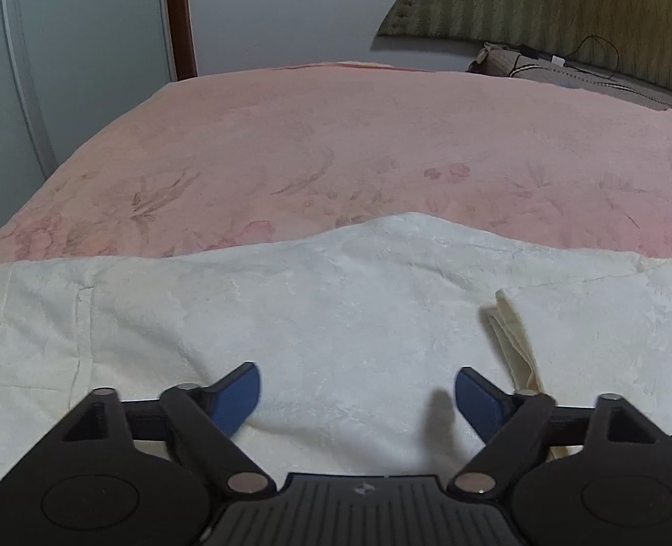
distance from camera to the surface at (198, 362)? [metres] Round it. 0.18 metres
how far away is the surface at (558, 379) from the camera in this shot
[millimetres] 174 millimetres
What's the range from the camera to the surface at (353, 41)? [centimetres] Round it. 126 centimetres
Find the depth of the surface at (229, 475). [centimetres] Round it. 7 centimetres
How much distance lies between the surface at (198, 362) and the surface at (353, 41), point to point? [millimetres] 1418 millimetres
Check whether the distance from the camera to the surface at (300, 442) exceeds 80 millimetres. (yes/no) yes
